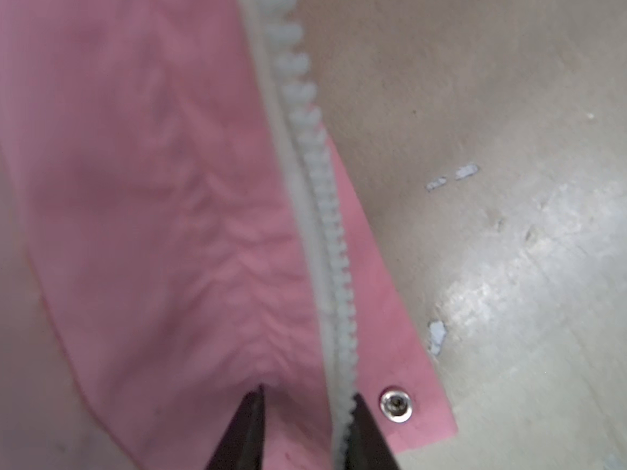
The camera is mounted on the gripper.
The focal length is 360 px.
how far between the surface at (392, 201) and the surface at (558, 422)
Use cm. Return JSON.
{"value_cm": 8.6}

whether the surface at (234, 467) is farther from the viewer than the surface at (544, 350)
Return JSON.
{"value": false}

What's the distance from my viewpoint to the surface at (451, 186)? Use cm. Return JSON.
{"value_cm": 11.7}

